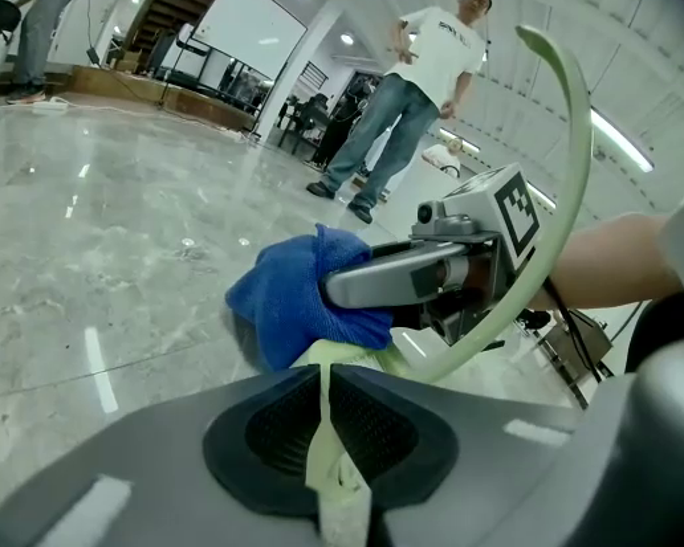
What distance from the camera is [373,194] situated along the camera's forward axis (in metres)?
1.224

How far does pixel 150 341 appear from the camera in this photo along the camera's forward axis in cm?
14.2

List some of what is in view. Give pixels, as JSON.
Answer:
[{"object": "brush", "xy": [579, 163]}]

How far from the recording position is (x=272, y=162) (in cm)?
128.8

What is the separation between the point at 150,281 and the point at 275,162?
143.6 cm

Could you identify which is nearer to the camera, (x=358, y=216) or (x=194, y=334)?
(x=194, y=334)

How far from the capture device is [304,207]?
0.764 metres

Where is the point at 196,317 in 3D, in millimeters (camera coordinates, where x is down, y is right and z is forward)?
(52, -167, 195)

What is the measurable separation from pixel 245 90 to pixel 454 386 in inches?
231.69

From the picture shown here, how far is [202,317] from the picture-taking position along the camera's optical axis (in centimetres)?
19.9

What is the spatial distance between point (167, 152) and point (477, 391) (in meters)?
1.188

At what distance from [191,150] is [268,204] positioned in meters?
0.500

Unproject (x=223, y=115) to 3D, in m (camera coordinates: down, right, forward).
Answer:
(-2.063, -1.504, 1.905)

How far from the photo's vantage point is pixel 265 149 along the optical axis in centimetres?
176.7

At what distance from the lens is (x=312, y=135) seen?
3.104m

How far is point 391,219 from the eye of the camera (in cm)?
142.4

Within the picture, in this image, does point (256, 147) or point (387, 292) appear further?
point (256, 147)

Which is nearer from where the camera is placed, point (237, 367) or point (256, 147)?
point (237, 367)
